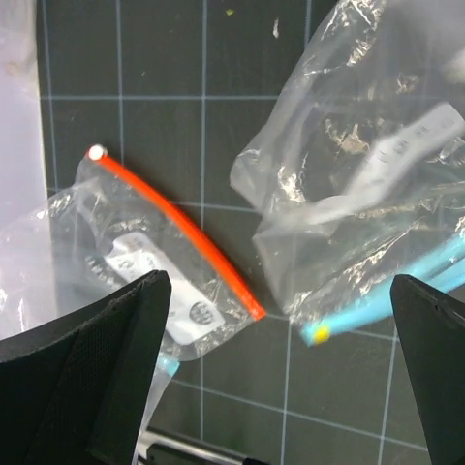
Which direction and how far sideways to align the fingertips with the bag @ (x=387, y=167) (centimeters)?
8.9 right

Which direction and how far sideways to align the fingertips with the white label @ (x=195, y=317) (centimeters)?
8.9 left

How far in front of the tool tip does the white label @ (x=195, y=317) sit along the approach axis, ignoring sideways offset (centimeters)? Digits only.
9.6

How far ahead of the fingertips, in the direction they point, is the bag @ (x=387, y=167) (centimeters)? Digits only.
17.4

